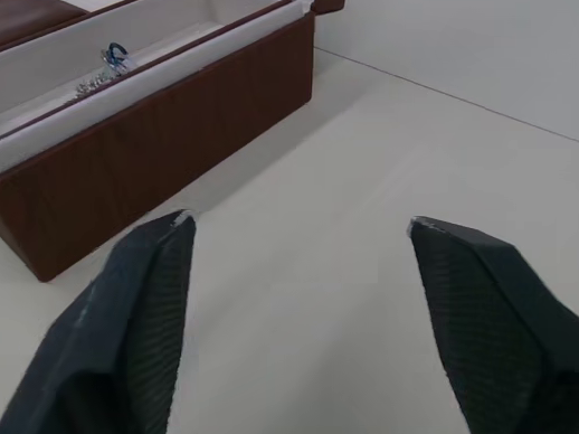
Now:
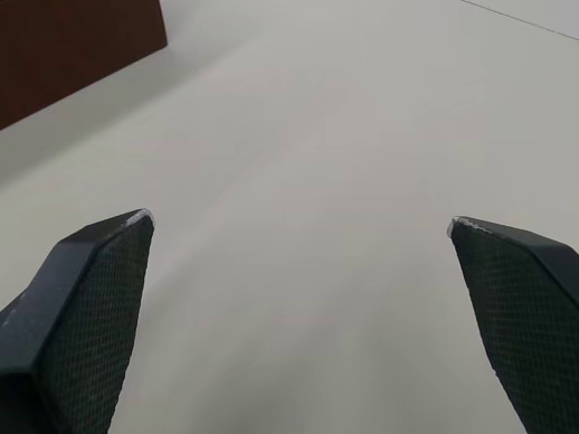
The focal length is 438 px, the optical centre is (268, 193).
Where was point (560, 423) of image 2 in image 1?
on the gripper
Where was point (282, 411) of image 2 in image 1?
out of view
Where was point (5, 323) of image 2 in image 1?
on the gripper
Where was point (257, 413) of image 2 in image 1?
out of view
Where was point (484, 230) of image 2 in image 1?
on the gripper
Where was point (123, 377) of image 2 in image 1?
on the gripper
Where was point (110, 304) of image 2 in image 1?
on the gripper
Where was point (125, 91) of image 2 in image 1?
hidden
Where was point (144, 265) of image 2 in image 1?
on the gripper
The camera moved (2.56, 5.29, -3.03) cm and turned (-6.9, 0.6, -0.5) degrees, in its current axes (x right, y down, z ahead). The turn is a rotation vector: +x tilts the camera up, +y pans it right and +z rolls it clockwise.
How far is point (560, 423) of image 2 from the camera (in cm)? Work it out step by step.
In image 1: it moves with the camera, so can't triangulate
Depth ≈ 6.5 cm
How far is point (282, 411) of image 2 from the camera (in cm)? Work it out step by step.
In image 1: out of view, so can't triangulate
Depth ≈ 11.0 cm
